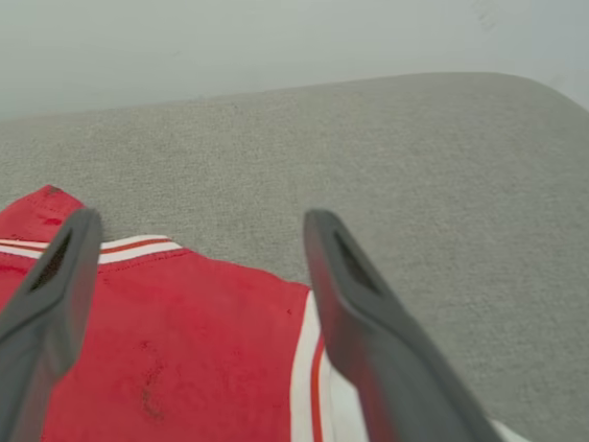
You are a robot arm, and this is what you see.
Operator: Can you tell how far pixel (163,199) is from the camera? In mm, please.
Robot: 330 mm.
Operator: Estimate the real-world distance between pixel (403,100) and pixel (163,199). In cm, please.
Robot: 22.7 cm.
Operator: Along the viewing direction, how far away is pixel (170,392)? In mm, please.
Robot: 214 mm.
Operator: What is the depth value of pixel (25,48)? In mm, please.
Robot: 548 mm.
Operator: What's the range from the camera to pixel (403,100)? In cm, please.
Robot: 44.4 cm.
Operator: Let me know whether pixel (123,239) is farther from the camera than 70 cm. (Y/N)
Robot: N.
